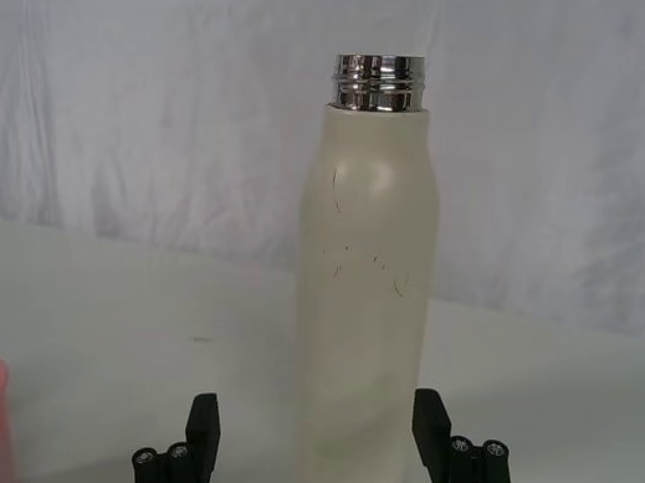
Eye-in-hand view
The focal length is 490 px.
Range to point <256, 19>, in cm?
53.5 centimeters
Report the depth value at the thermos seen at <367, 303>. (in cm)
21.4 centimeters
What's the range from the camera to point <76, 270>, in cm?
52.8 centimeters
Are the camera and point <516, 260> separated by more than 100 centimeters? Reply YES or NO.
NO
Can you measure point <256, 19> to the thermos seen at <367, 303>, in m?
0.430 meters
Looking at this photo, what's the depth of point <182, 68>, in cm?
58.0 centimeters
